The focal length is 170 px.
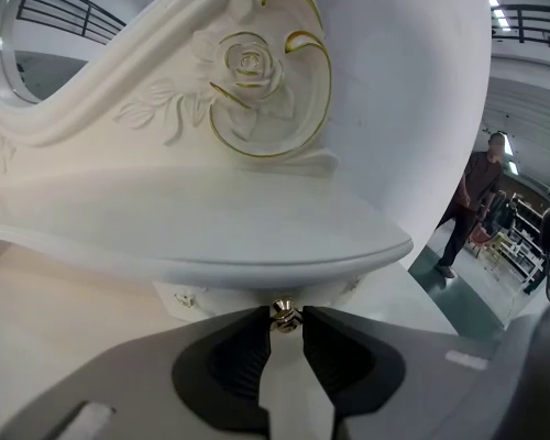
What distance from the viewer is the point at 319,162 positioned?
0.18 metres

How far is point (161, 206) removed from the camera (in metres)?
0.09

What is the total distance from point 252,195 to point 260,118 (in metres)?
0.08

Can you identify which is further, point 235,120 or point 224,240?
point 235,120

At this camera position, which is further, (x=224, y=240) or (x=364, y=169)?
(x=364, y=169)

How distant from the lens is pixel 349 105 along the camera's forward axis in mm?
202

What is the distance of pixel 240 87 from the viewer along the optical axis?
11.4cm

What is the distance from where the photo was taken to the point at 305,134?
0.523 feet

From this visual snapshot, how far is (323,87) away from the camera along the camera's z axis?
136 mm

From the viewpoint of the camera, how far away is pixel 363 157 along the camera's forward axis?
25.0 cm

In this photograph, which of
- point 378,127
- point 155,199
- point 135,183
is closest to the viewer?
point 155,199

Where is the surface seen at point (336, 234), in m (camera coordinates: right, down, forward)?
(0.035, 0.008, 0.092)

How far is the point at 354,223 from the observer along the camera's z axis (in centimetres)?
10.8

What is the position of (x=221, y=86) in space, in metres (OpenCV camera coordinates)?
(-0.043, -0.107, 0.111)

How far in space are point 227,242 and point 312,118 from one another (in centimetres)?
15.0

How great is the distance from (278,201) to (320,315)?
0.08 metres

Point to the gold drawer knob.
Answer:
(282, 314)

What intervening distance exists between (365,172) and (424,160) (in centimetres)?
17.4
